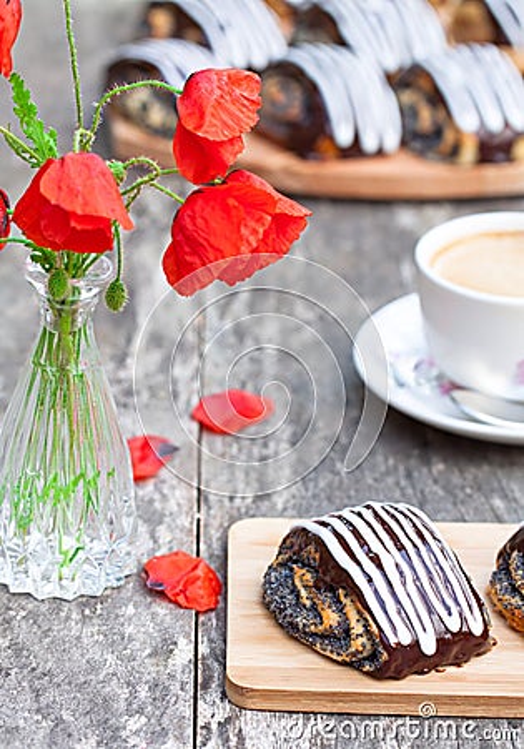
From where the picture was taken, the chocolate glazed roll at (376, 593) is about 79.7 centimeters away.
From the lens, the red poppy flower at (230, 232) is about 75.9 centimeters away.
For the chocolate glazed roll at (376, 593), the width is 6.7 centimeters.
